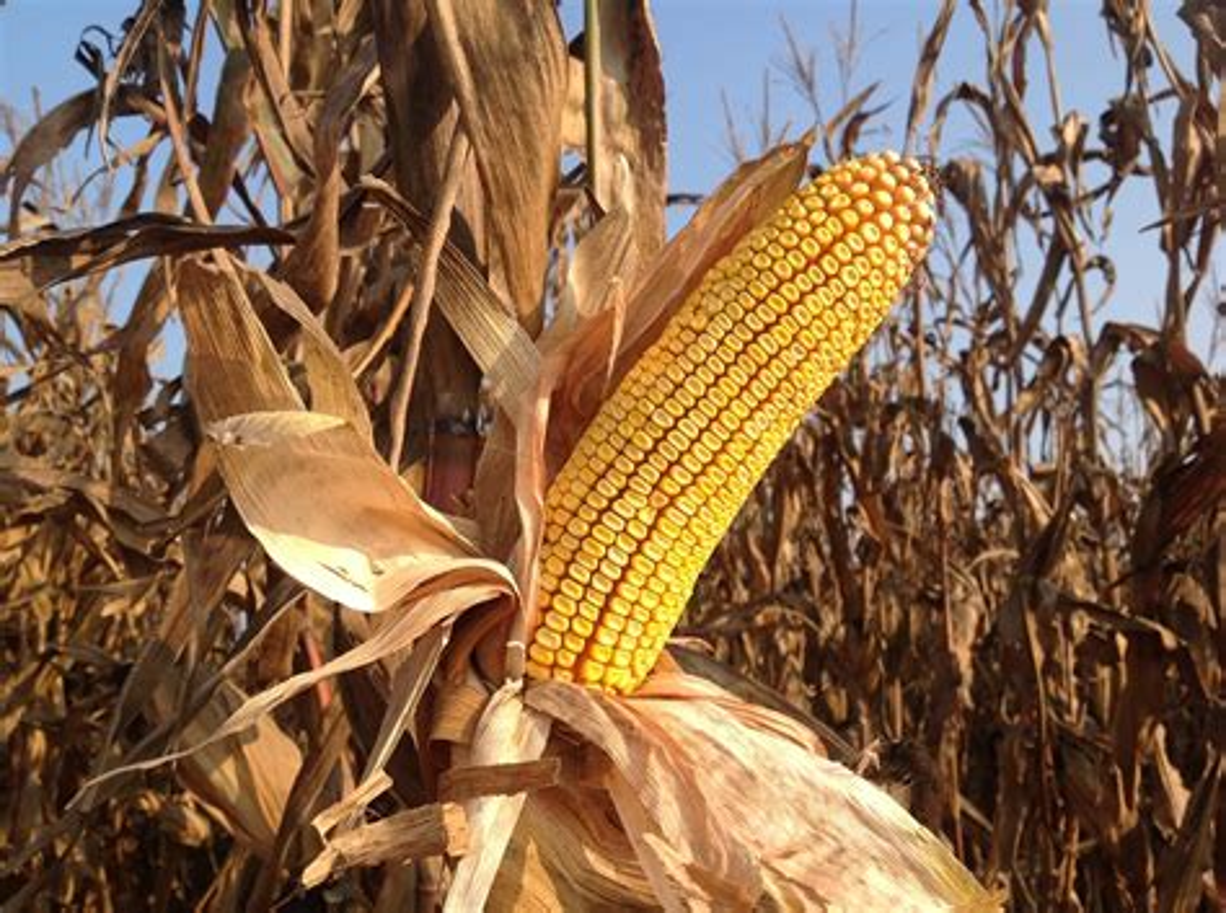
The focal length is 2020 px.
Distance from the dried husk leaf located at (x=751, y=805) to the corn cob located at (x=715, y=417)? A rough figure will do. Answer: 5 inches.
How far back from the lens is the surface at (x=500, y=340)? A rough figure will do. Answer: 24 inches.
camera to the corn cob distance pls
A rough figure will do. Answer: 24 inches.
What is the distance between the camera and the surface at (x=324, y=234)? A rough figure will do. Answer: 27 inches.
50 inches: is the dried husk leaf located at (x=751, y=805) farther than that from the camera? Answer yes or no. Answer: No.
Find the distance between the surface at (x=143, y=228) and the camera. A rough figure will do. Answer: 27 inches.
is the surface at (x=691, y=699) further away than 30 inches from cam
Answer yes or no. Answer: No.
